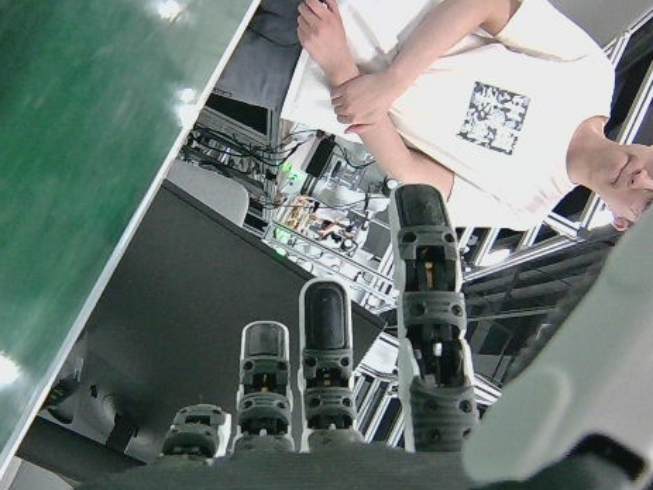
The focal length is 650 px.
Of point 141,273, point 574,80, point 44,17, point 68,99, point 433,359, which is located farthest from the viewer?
point 574,80

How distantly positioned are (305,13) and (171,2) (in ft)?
3.618

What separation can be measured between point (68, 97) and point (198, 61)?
0.283 ft

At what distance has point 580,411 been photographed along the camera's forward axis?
0.233ft

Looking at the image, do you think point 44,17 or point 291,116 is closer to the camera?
point 44,17

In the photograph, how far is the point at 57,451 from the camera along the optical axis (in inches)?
22.17

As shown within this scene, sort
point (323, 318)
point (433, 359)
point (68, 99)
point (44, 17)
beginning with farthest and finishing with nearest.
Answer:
point (323, 318), point (433, 359), point (68, 99), point (44, 17)

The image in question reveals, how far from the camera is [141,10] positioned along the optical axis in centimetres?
15.8

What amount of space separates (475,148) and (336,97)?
0.306 m

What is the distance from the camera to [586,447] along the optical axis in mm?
71

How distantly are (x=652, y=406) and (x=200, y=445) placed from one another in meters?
0.135

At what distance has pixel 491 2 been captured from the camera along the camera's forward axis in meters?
1.301

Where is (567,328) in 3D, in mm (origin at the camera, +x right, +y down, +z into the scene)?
(28, 10, 77)

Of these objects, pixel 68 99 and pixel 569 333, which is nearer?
pixel 569 333

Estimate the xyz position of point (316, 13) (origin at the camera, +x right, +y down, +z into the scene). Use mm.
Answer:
(-19, -419, 1214)

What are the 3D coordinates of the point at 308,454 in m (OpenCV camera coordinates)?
(-0.003, 0.034, 0.105)

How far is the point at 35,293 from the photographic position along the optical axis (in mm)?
177

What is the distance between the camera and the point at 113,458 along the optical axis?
575mm

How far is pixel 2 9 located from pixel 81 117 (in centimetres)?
4.7

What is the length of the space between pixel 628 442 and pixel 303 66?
4.220 ft

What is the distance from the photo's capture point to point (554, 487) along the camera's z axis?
0.068 meters

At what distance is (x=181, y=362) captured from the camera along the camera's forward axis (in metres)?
0.557
